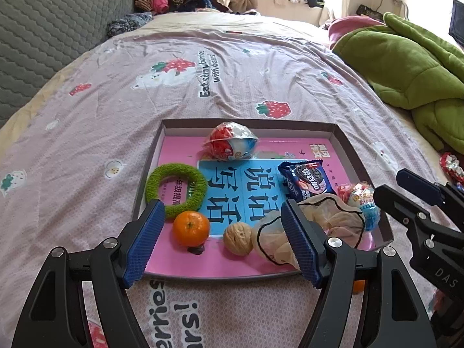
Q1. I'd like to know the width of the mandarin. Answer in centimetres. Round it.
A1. approx. 4 cm

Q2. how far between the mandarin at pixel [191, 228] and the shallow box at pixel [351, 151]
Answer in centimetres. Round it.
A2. approx. 26 cm

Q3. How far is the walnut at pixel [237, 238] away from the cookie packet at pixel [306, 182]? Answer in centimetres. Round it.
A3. approx. 11 cm

